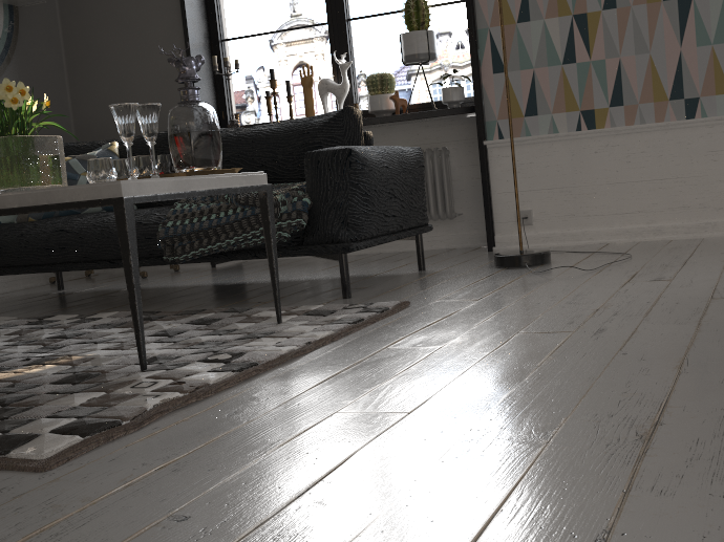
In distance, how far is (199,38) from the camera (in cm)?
574

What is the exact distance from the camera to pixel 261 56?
40.4 meters

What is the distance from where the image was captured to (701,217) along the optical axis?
457cm

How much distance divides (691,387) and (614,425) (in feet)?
0.92

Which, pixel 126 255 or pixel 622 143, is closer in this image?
pixel 126 255

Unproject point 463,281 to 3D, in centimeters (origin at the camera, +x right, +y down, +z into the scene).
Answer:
(41, 4, 377)

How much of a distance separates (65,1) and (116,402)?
4.64 metres

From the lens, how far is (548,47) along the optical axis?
4784 mm

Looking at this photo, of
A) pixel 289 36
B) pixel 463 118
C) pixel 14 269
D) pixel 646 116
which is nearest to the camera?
pixel 14 269

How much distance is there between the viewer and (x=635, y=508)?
1178mm

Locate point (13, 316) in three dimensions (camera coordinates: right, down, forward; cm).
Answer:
(-154, 20, 422)

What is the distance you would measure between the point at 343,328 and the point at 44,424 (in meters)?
1.07

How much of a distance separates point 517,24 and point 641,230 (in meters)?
1.26

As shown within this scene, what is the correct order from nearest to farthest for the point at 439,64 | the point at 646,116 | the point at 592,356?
the point at 592,356, the point at 646,116, the point at 439,64

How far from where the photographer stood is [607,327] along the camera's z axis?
2.44 metres

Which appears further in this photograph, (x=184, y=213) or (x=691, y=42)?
(x=691, y=42)

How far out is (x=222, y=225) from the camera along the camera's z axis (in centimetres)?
367

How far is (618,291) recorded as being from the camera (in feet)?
10.0

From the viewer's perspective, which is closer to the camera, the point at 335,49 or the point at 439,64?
the point at 335,49

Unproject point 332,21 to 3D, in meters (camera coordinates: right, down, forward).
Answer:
(-0.18, -1.48, 5.49)

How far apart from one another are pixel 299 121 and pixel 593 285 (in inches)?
66.9

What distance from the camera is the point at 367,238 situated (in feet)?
12.3

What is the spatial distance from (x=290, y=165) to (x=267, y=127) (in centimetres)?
28
